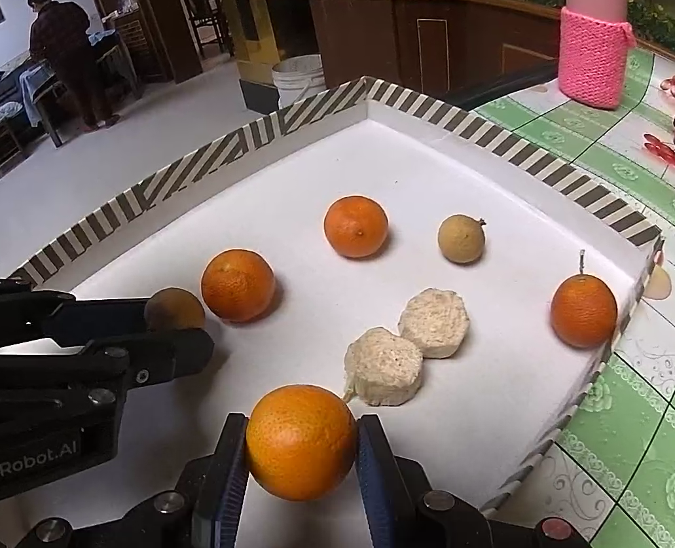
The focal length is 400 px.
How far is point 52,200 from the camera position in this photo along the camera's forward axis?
2.013m

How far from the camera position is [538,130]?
0.307 meters

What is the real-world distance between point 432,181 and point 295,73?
1.715 m

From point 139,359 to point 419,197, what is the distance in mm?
176

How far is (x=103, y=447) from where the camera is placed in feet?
0.271

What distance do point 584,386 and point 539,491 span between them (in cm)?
4.4

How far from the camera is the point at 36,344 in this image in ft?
0.599

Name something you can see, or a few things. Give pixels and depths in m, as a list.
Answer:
- orange (301, 440): 0.094 m
- brown fruit (172, 308): 0.153 m

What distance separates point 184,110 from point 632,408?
9.774 feet

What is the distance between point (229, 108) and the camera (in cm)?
240.8

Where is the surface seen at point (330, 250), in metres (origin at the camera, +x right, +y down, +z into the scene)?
(-0.003, -0.012, 0.208)

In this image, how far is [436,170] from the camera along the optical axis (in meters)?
0.249

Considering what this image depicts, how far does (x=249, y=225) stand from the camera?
225mm

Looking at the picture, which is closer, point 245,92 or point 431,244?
point 431,244

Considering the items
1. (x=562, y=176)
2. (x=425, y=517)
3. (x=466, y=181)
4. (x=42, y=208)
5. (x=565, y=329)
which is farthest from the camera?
(x=42, y=208)

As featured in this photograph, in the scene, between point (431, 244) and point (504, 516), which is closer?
point (504, 516)

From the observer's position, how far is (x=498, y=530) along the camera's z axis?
66mm

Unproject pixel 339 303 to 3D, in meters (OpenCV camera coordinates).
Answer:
(0.001, 0.013, 0.185)
